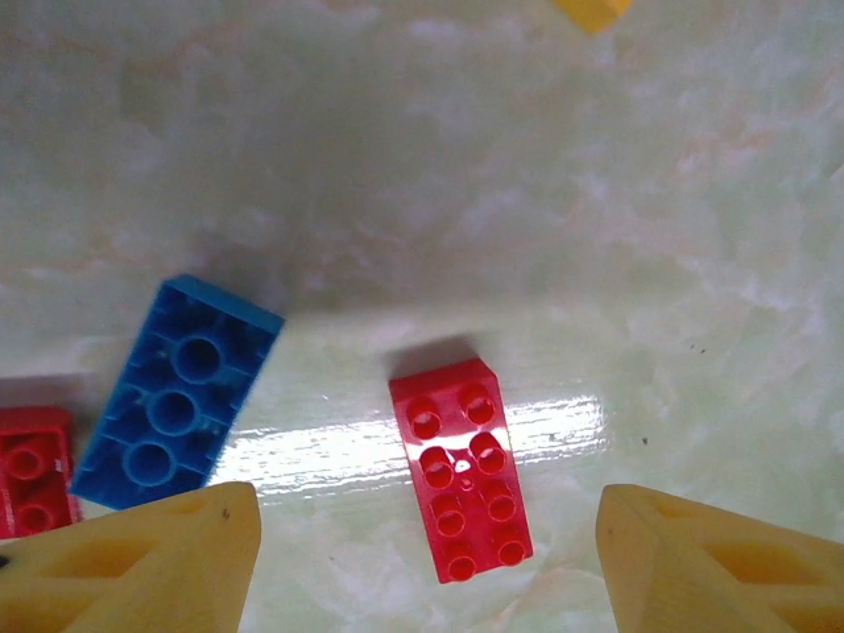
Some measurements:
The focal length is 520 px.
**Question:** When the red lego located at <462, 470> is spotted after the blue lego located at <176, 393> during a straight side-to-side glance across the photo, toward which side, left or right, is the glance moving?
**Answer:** Right

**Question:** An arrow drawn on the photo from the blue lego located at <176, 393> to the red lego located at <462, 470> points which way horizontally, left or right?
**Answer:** Right

